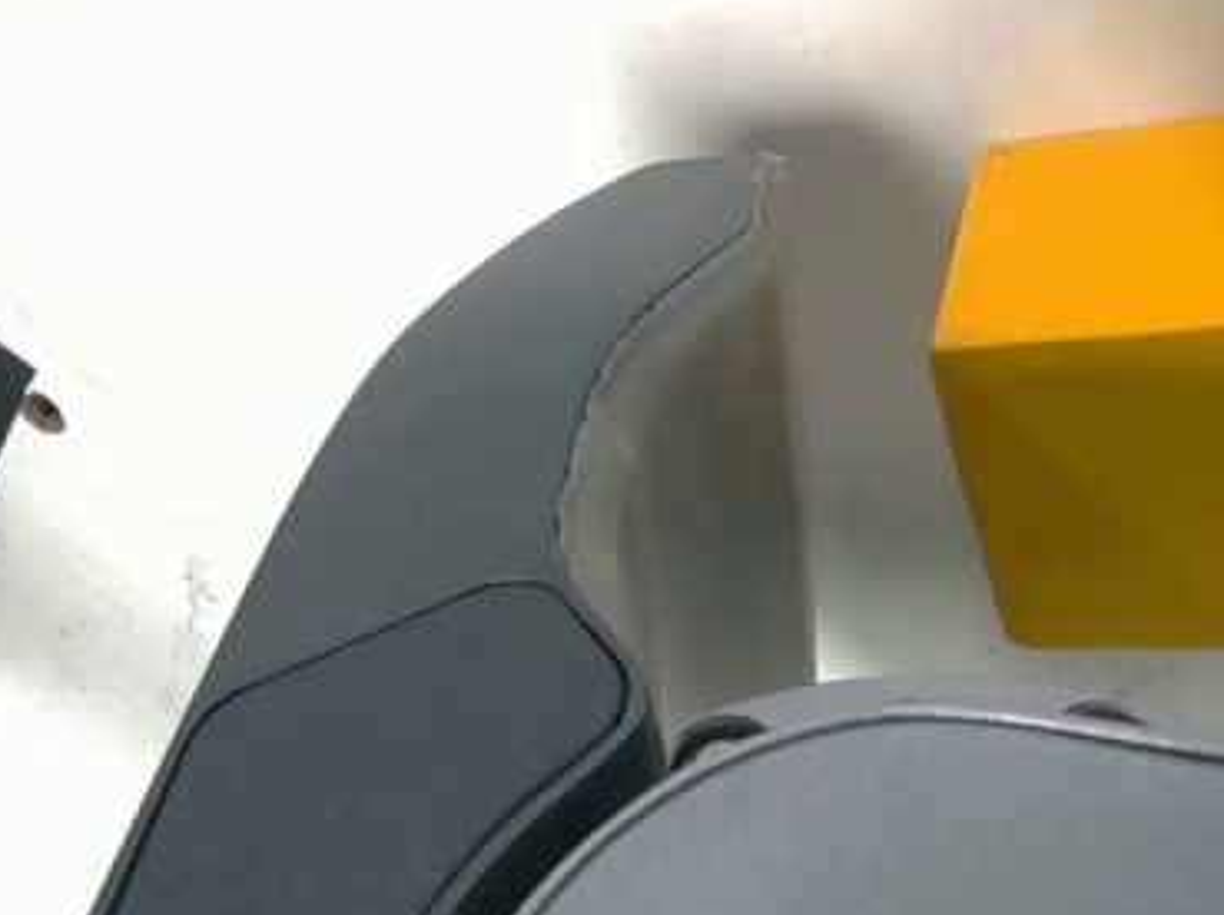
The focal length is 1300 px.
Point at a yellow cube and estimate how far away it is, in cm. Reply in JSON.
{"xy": [1169, 319], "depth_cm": 11.3}
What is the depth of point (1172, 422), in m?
0.116
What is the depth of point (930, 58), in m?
0.146
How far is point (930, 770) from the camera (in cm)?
5.9
